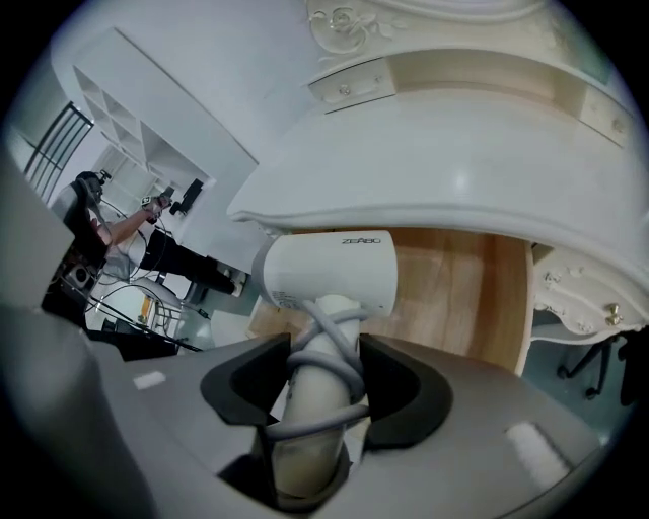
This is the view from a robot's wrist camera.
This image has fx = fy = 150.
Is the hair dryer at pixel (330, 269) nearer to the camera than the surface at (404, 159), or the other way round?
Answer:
The hair dryer at pixel (330, 269), it seems.
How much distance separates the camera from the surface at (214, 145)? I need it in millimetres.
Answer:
Roughly 559 mm.
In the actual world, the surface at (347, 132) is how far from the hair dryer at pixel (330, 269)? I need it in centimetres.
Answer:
My estimate is 20.7 cm.
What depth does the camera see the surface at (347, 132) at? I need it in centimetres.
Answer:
Looks like 18.1 cm.
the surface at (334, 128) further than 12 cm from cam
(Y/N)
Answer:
Y
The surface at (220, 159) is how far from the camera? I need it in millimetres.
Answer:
614 mm.
